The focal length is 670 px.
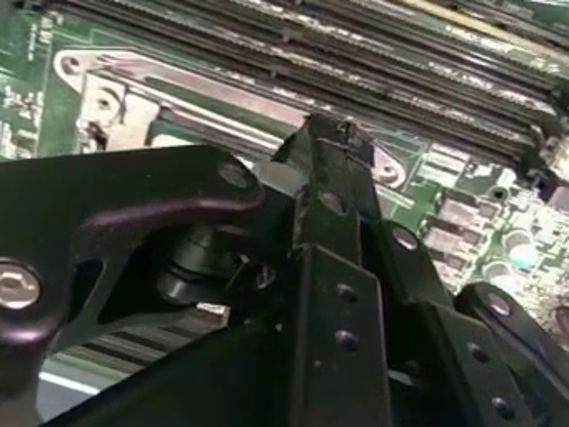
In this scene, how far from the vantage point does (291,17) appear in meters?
0.167

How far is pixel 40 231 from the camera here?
0.256 feet

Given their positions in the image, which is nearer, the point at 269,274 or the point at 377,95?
the point at 269,274

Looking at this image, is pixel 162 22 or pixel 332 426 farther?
pixel 162 22

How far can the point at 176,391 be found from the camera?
7.3cm

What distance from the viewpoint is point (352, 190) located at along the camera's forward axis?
134mm

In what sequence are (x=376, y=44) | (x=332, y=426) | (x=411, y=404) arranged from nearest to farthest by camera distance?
(x=332, y=426)
(x=411, y=404)
(x=376, y=44)

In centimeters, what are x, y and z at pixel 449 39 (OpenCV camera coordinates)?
(4.2, -4.4, 16.6)

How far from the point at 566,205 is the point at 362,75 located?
0.204 ft

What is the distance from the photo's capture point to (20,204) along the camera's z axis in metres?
0.080

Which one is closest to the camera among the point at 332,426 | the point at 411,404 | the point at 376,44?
the point at 332,426

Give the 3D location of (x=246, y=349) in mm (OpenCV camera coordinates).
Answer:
(-5, 17, 83)

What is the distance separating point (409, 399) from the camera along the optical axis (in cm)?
9.0

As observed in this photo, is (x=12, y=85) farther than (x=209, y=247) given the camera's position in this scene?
Yes

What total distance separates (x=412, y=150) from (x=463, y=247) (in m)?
0.036

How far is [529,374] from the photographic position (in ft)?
0.347

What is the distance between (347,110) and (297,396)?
120mm

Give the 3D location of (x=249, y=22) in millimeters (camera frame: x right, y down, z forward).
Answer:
(-9, -49, 167)

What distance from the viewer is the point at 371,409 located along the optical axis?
73 mm

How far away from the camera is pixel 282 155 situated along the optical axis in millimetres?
153
